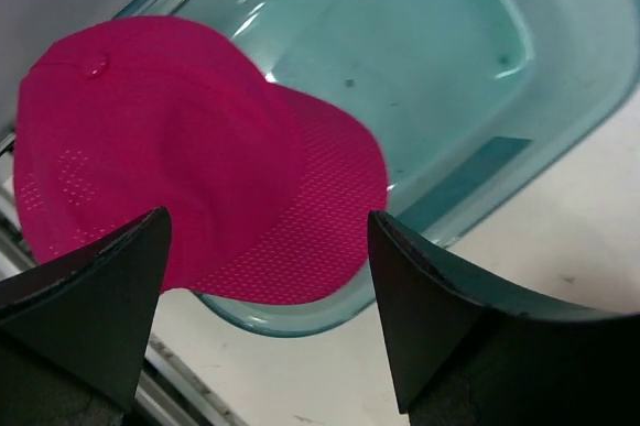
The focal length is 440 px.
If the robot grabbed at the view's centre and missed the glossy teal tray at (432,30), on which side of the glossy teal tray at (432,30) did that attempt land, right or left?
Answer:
Left
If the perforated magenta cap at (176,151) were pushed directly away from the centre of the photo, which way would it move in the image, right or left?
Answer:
Left
